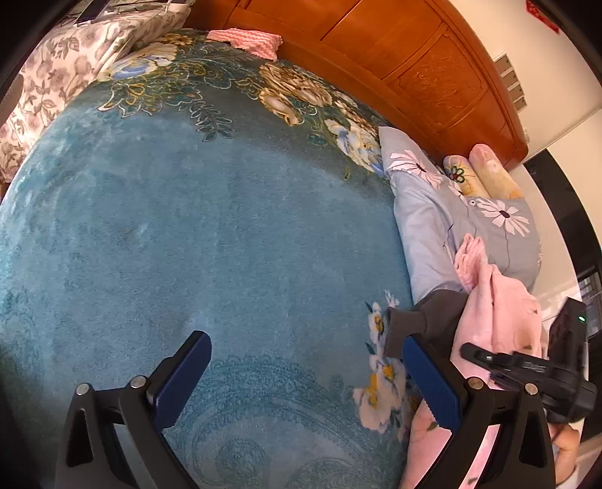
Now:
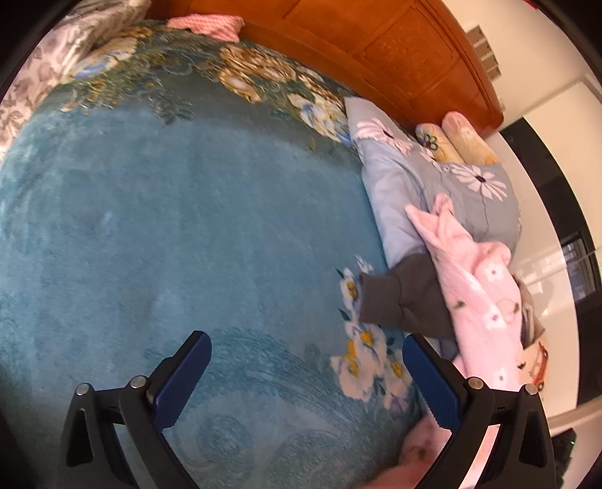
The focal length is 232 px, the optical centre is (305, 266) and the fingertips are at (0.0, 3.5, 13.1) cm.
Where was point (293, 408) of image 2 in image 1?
[313, 436]
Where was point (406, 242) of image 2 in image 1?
[434, 278]
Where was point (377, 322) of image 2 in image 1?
[399, 357]
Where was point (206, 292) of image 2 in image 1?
[240, 318]
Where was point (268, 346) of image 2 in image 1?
[295, 375]
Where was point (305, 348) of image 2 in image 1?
[330, 379]
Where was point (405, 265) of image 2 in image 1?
[431, 301]
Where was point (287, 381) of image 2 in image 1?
[310, 409]
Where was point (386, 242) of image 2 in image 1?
[413, 278]
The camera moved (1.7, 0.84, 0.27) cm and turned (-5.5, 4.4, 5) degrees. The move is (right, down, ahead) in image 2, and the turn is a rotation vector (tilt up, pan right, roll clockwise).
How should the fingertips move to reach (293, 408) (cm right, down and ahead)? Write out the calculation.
Same point in image 1: (313, 436)
Lens distortion: too large to triangulate
Depth ≈ 17.9 cm
Right of the camera ≈ -1.1 cm
Down from the camera ≈ 12.7 cm
From the fingertips = (right, down, depth) - fingertips = (-1.1, 12.7, 17.9) - (0.0, 3.5, 13.1) = (-1.1, 9.2, 4.8) cm
Between the fingers? no
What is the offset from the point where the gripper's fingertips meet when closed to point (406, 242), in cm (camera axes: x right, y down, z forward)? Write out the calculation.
Same point in image 1: (434, 278)
Lens distortion: too large to triangulate
Depth ≈ 32.3 cm
Right of the camera ≈ 15.1 cm
Down from the camera ≈ -3.7 cm
From the fingertips = (right, down, depth) - fingertips = (15.1, -3.7, 32.3) - (0.0, 3.5, 13.1) = (15.1, -7.2, 19.2) cm
Between the fingers? no
